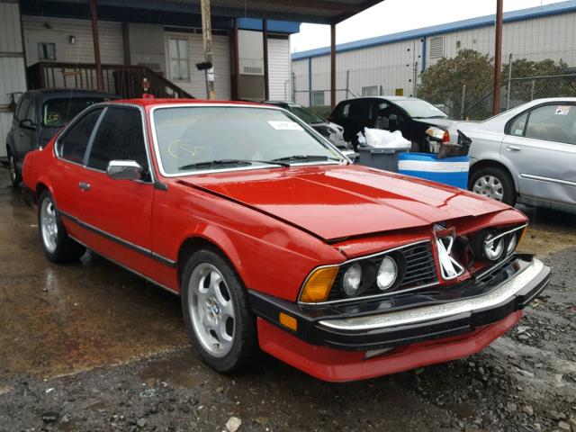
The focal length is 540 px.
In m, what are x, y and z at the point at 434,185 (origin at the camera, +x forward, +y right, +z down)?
(3.38, 0.91, -0.19)

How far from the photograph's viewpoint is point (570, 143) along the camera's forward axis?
20.2 ft

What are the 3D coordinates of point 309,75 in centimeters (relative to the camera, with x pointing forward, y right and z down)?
(3525, 138, -920)

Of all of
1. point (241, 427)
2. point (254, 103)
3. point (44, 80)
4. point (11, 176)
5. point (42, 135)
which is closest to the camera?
point (241, 427)

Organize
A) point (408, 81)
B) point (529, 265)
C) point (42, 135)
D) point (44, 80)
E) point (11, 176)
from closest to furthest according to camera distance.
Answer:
point (529, 265) → point (42, 135) → point (11, 176) → point (44, 80) → point (408, 81)

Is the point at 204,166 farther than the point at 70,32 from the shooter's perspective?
No

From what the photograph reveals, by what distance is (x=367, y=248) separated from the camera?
235cm

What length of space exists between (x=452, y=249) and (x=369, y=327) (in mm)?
832

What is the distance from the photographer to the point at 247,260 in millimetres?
2582

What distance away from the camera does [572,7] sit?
22.0 metres

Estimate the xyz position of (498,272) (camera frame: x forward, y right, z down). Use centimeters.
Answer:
(288, 112, 30)

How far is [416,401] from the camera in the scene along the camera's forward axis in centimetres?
271

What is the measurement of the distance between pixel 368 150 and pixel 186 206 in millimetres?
3081

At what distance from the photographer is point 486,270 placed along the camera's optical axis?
2.85 meters

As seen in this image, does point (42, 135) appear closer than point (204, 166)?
No

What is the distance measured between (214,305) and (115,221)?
1.20m

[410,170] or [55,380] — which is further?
[410,170]

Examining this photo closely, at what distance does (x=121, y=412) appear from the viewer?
8.54 ft

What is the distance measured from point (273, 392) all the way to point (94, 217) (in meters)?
2.06

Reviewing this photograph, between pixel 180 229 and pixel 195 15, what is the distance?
1548cm

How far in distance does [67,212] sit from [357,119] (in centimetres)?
810

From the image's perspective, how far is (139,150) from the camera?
3572 mm

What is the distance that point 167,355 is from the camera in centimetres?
321
